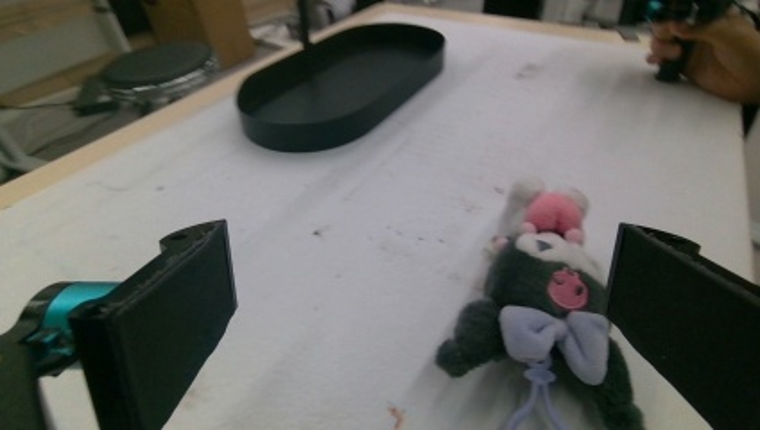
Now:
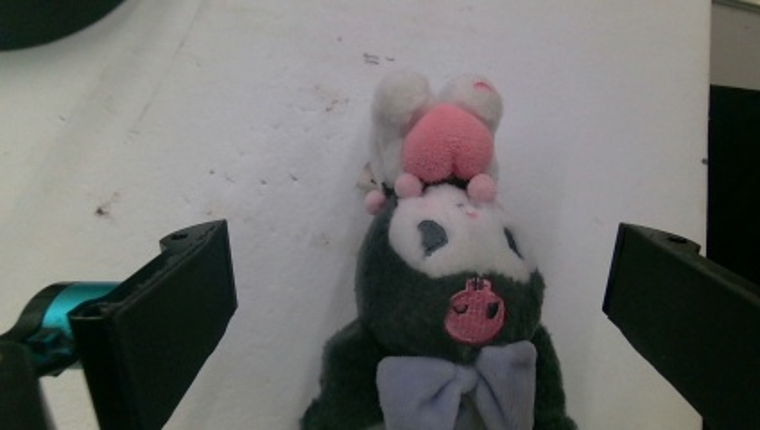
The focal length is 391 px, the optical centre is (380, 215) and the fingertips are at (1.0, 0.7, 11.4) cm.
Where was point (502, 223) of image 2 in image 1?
[587, 254]
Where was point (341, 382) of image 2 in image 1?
[473, 323]
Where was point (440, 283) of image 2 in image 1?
[547, 264]
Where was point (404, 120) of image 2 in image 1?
[528, 196]
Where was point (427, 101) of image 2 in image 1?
[544, 189]
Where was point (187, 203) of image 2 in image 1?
[369, 239]
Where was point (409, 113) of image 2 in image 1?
[533, 193]
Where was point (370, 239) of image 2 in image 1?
[500, 252]
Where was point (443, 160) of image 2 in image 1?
[552, 215]
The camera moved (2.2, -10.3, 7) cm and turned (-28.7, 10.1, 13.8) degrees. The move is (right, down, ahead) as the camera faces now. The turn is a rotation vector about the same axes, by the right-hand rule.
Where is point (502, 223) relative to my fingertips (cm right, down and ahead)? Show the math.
Same point in image 1: (587, 254)
Lens distortion: small
With the camera's turn undone = (587, 254) rotated by (28.7, -10.1, -13.8) degrees = (501, 9)
Parallax in y = 9 - 223 = -214 px
Pixels from centre = 9 - 215 = -206 px
Depth = (focal length * move down - pixels from centre * move ahead) / parallax = (391 * (-10.3) - (-206) * 7) / (-214) = (-4027.3 - (-1442)) / (-214) = -2585.3 / (-214) = 12.1 cm
Right of the camera = (x - centre x) * depth / focal length = (502 - 380) * 12.1 / 391 = 3.8 cm
Down from the camera = (y - centre y) * depth / focal length = (223 - 215) * 12.1 / 391 = 0.2 cm
From the fingertips = (right, down, depth) - fingertips = (3.8, 0.2, 12.1) - (1.0, 0.7, 11.4) = (2.8, -0.5, 0.7) cm
Between the fingers? maybe
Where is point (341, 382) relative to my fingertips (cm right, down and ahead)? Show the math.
Same point in image 1: (473, 323)
Lens distortion: small
With the camera's turn undone = (473, 323) rotated by (28.7, -10.1, -13.8) degrees = (400, 107)
Parallax in y = 107 - 382 = -275 px
Pixels from centre = 107 - 215 = -108 px
Depth = (focal length * move down - pixels from centre * move ahead) / parallax = (391 * (-10.3) - (-108) * 7) / (-275) = (-4027.3 - (-756)) / (-275) = -3271.3 / (-275) = 11.9 cm
Right of the camera = (x - centre x) * depth / focal length = (341 - 380) * 11.9 / 391 = -1.2 cm
Down from the camera = (y - centre y) * depth / focal length = (382 - 215) * 11.9 / 391 = 5.1 cm
From the fingertips = (right, down, depth) - fingertips = (-1.2, 5.1, 11.9) - (1.0, 0.7, 11.4) = (-2.2, 4.4, 0.5) cm
Between the fingers? no
